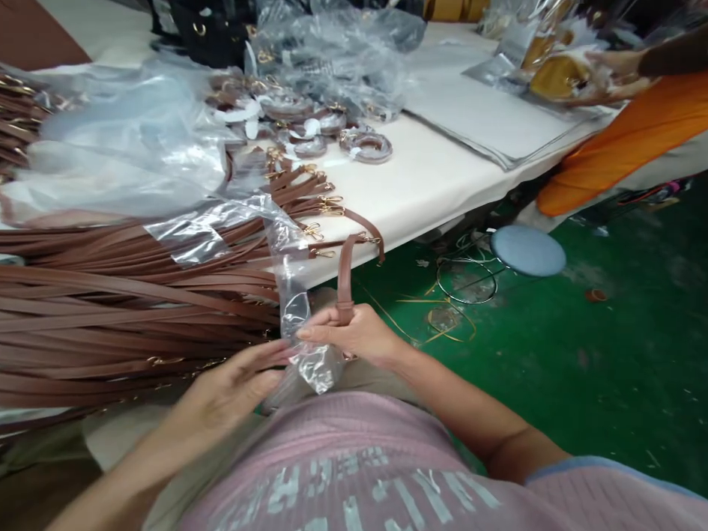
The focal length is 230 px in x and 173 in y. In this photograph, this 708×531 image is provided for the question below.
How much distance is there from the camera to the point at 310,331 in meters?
0.255

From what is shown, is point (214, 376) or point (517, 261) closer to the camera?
point (214, 376)

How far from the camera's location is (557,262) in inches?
31.06

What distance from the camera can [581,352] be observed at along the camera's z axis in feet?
3.564

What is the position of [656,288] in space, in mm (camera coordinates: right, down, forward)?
(2189, 222, 1488)

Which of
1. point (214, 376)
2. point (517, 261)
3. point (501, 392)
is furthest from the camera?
point (501, 392)

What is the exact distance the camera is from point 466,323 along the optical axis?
1091mm

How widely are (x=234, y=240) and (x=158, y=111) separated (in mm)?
319

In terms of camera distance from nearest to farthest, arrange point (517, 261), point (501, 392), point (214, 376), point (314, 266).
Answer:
point (214, 376)
point (314, 266)
point (517, 261)
point (501, 392)

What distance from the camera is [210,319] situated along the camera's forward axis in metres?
0.335

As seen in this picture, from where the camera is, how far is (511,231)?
0.835 m

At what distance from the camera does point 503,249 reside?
2.549 ft

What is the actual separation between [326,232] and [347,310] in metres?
0.183

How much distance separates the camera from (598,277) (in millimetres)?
1413

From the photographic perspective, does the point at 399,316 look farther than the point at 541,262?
Yes

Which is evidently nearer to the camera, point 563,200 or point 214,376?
point 214,376

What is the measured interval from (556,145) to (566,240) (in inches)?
48.25

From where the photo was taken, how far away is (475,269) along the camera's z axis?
1.251 metres

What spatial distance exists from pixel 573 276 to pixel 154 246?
1944 mm

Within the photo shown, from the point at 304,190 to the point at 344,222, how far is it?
0.093 metres

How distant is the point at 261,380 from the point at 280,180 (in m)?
0.367

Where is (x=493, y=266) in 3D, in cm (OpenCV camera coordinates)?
(80.5, 0.8, 127.4)

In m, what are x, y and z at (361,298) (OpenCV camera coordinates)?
(0.040, 0.212, 1.119)
